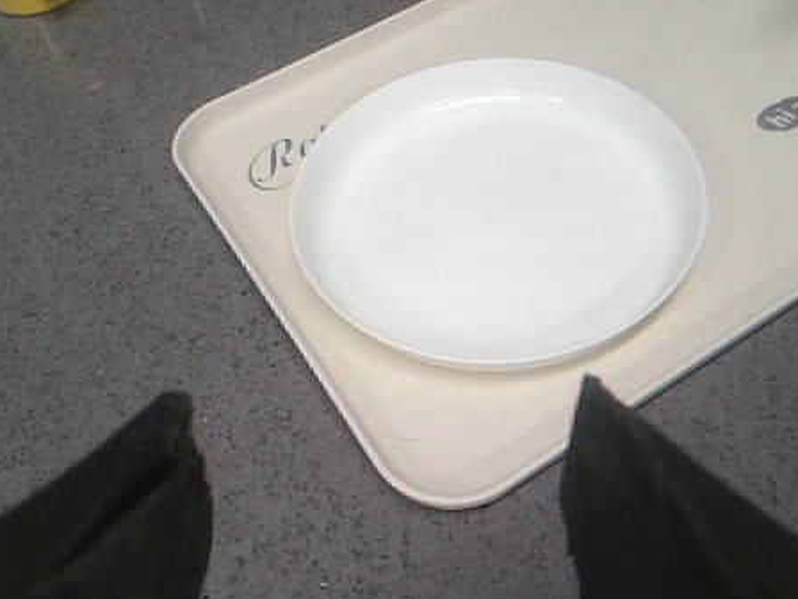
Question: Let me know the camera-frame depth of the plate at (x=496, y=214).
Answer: 40.4 centimetres.

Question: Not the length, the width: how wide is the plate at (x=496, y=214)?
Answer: 18.2 centimetres.

